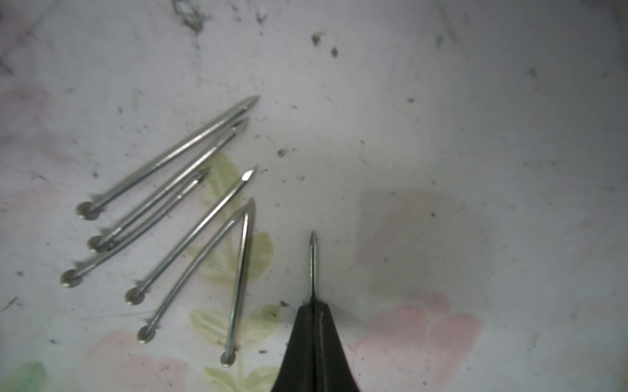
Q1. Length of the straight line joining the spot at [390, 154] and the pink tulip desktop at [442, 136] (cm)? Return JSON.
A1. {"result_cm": 1.8}

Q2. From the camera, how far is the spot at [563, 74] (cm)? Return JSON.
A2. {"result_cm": 6.9}

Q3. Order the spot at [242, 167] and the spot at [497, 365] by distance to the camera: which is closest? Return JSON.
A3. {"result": "spot at [242, 167]"}

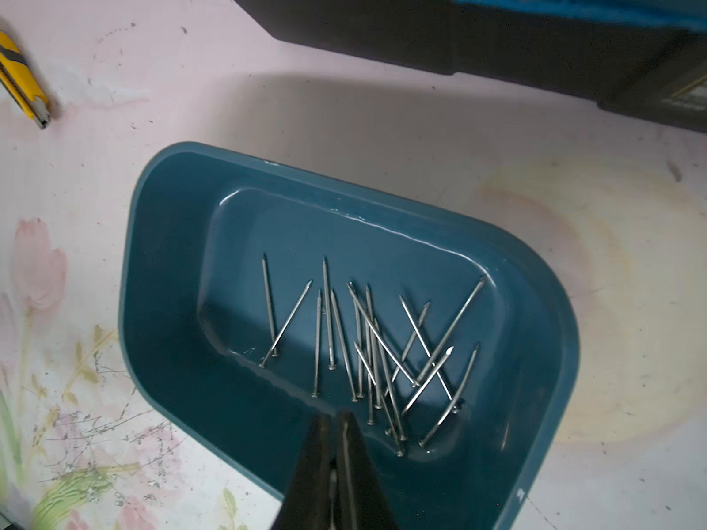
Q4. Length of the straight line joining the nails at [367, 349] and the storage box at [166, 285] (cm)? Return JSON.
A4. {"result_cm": 15.6}

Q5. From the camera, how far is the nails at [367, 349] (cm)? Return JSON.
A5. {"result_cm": 20.6}

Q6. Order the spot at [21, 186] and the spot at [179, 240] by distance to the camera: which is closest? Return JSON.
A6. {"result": "spot at [179, 240]"}

